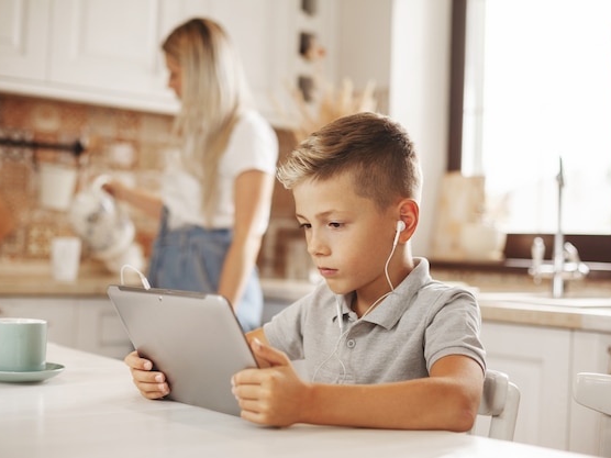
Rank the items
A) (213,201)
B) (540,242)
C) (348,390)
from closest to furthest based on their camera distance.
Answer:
(348,390) → (213,201) → (540,242)

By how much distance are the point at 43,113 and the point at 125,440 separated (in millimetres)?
2518

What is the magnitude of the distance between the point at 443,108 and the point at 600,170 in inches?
28.9

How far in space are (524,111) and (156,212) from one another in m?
1.37

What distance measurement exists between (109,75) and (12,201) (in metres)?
0.59

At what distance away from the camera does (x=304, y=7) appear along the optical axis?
3.50m

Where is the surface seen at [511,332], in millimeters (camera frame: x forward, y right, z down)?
(2110, 497, 249)

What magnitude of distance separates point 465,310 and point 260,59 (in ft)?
7.51

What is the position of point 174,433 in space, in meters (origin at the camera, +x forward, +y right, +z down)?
(0.90, -0.13, 0.21)

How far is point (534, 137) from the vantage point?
3084mm

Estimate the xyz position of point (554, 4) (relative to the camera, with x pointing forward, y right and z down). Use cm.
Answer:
(306, 87, -78)

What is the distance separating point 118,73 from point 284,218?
1007mm

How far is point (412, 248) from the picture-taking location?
323 cm

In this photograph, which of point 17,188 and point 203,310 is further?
point 17,188

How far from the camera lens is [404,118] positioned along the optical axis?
3.23 metres

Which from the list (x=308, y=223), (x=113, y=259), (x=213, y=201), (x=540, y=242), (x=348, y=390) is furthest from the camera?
(x=113, y=259)

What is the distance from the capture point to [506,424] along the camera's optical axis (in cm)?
111

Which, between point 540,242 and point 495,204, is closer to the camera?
point 540,242

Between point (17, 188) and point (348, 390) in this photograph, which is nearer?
point (348, 390)

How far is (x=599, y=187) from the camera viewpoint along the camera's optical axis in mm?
2825

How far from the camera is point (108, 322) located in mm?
2768

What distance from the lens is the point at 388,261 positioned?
4.14ft

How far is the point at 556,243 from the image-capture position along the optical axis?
2563 millimetres
